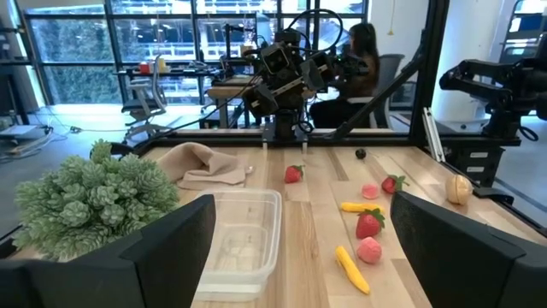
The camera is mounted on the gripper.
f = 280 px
Which one is farther, camera-wise: the point at [69, 79] or the point at [279, 80]? point at [69, 79]
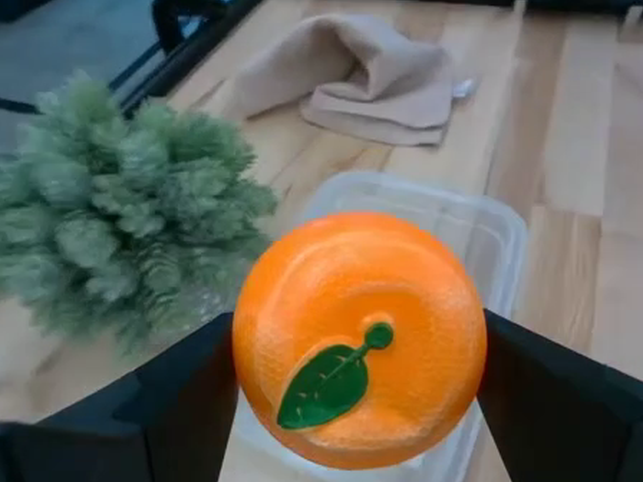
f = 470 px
Which one is farther, camera-wise: the point at [89, 46] or the point at [322, 151]? point at [89, 46]
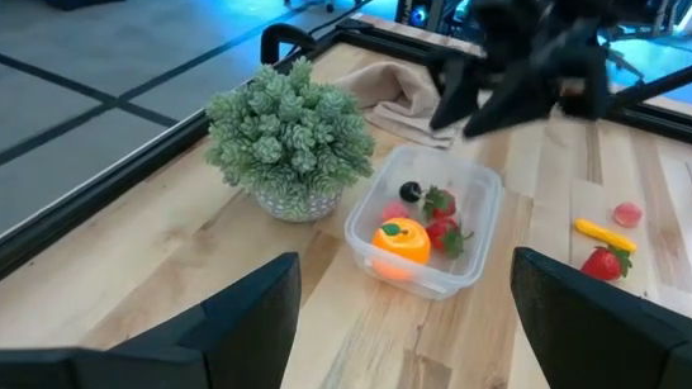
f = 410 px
Which one is farther, camera-wise: the point at [44, 316] or the point at [62, 124]? point at [62, 124]
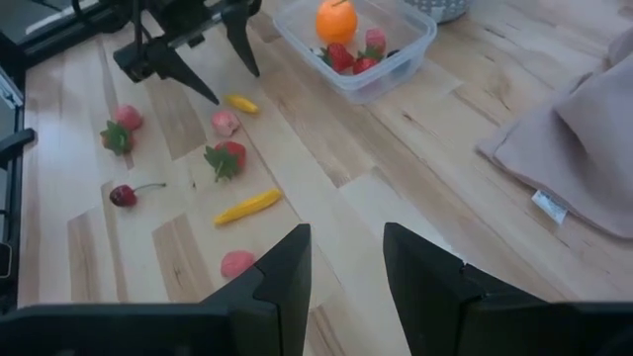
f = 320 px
Which one is farther, camera-wise: the point at [338, 250] or the point at [200, 133]? point at [200, 133]
